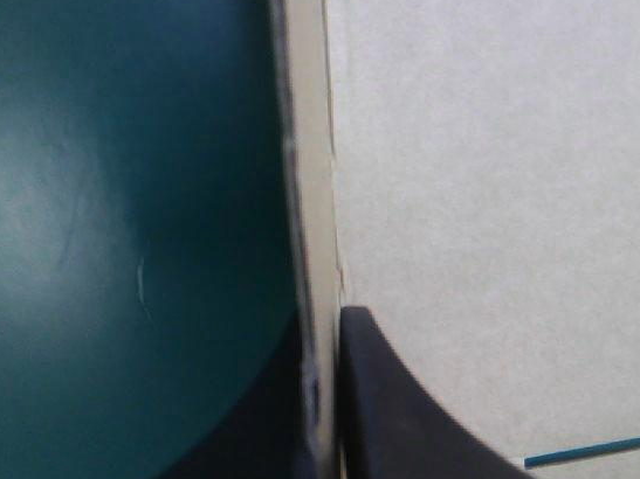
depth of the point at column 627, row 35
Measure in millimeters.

176

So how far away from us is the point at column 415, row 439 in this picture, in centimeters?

7.3

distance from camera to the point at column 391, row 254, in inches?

7.5

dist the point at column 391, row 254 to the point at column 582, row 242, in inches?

2.6

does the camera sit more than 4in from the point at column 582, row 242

Yes

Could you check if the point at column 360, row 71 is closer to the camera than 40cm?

Yes

